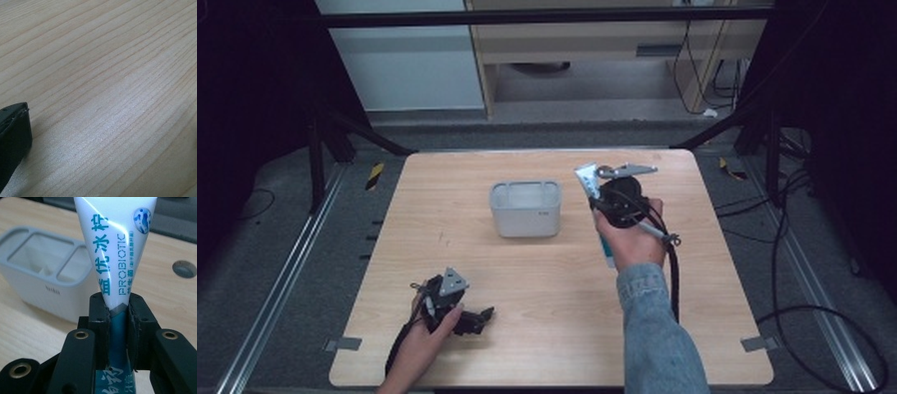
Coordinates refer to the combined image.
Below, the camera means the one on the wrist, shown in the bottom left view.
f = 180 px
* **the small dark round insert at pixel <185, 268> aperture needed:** 48 millimetres.
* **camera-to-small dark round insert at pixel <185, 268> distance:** 364 millimetres.
